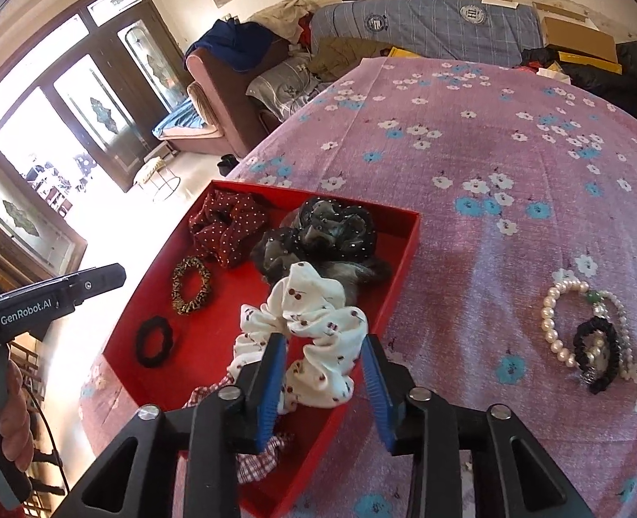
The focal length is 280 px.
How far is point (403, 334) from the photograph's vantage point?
0.181 meters

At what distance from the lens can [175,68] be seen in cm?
253.4

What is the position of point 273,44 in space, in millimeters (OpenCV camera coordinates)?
(-303, -1427, 1402)

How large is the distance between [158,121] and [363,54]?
2.749m

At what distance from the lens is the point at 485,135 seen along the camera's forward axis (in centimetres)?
26.9

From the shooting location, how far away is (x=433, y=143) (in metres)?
0.283

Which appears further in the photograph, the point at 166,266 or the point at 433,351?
the point at 166,266

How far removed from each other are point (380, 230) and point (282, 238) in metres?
0.083

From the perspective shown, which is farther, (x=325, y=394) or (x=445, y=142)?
(x=445, y=142)

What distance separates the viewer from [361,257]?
0.623ft

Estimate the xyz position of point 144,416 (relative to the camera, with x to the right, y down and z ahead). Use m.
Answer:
(-0.052, 0.046, 0.059)

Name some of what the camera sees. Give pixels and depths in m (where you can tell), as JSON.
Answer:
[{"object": "white cherry-print scrunchie", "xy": [314, 323], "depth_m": 0.142}, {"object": "black hair tie", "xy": [154, 341]}, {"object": "leopard-print hair tie", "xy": [191, 285]}, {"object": "grey-black scrunchie", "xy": [323, 234], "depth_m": 0.182}, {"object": "pearl bracelet", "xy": [564, 314]}, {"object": "black beaded band", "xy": [596, 350]}]

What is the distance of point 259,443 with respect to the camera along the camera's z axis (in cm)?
6.2

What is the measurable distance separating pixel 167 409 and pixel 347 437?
0.160m

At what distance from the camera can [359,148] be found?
1.033ft

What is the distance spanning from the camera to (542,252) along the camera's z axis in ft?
0.572

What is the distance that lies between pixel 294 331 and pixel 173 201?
2313mm

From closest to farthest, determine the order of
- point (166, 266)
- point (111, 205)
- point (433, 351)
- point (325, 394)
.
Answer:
point (325, 394) → point (433, 351) → point (166, 266) → point (111, 205)
